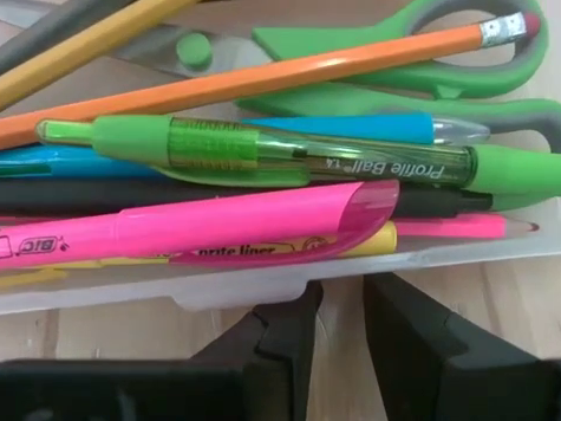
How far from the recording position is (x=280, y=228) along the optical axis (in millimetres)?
71

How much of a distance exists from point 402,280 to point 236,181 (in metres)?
0.047

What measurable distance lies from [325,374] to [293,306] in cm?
2.7

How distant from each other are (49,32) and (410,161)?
8.9 centimetres

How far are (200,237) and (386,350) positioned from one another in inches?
1.86

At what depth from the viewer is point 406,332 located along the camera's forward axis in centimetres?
7.2

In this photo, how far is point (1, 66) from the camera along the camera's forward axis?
0.094 meters

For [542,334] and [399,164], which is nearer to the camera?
[399,164]

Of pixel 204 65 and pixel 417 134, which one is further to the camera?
pixel 204 65

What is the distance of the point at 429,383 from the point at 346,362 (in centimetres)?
3.5

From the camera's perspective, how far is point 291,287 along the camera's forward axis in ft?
0.292

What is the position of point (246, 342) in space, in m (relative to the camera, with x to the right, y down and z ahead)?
(-0.006, 0.022, 0.064)

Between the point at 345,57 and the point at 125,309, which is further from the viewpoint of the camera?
the point at 125,309

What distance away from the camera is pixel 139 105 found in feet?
0.261

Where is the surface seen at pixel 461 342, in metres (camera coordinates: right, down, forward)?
(0.030, 0.022, 0.062)

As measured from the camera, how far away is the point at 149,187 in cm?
7.9

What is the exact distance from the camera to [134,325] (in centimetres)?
10.2

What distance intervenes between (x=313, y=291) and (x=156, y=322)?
0.140 feet

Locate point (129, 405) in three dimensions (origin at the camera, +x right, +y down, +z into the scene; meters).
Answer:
(-0.014, 0.019, 0.037)

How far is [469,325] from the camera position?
0.068 meters

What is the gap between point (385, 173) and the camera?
0.073 m
